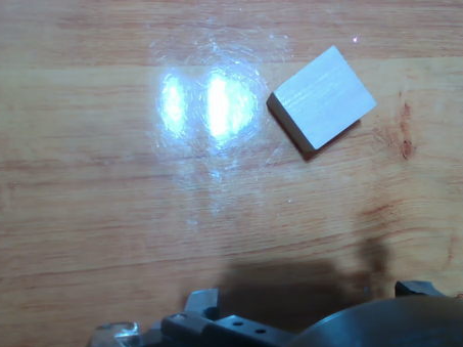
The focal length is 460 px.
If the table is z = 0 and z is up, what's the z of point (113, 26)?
It's 0.0 centimeters up.

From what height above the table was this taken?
It's 42.6 centimeters up.

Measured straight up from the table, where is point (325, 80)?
It's 5.8 centimeters up.

